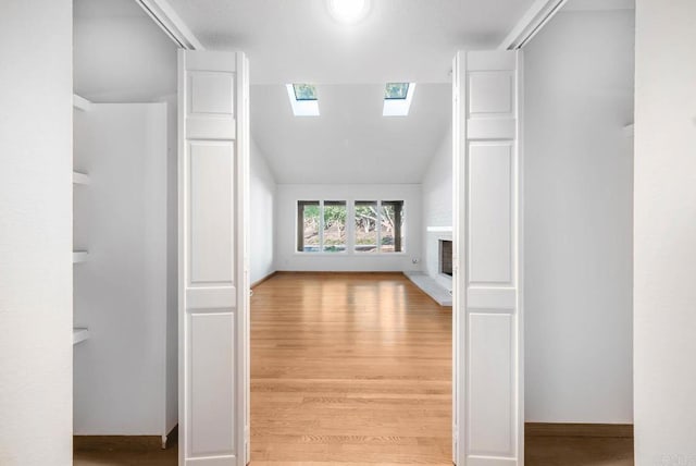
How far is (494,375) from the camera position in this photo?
1887 mm

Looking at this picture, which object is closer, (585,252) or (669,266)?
(669,266)

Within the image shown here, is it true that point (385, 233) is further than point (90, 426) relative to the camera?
Yes

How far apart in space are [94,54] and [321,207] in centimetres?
787

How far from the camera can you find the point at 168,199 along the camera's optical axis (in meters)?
2.12

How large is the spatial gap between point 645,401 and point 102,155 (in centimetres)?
275

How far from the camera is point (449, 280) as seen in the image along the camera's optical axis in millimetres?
7004

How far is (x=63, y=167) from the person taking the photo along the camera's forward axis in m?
0.95

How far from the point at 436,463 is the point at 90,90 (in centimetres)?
307

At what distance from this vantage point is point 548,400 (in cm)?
218

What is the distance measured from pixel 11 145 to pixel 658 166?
165 cm

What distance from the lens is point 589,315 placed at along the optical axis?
2.19 metres

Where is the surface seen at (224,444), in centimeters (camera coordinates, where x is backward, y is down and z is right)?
(-186, 115, -67)

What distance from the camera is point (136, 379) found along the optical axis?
82.3 inches

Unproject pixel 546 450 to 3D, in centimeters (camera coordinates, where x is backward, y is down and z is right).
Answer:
(-207, 131, 120)

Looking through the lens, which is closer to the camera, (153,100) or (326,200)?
(153,100)

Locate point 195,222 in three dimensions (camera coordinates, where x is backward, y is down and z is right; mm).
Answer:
(-1856, -56, -829)

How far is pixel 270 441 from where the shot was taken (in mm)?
2113

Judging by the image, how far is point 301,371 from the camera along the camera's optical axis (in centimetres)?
308

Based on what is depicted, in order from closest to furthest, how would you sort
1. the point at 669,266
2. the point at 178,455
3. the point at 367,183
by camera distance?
1. the point at 669,266
2. the point at 178,455
3. the point at 367,183

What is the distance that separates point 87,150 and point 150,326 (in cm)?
113

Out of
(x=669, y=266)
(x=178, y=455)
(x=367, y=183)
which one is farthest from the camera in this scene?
(x=367, y=183)

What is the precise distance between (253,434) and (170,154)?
6.04 feet
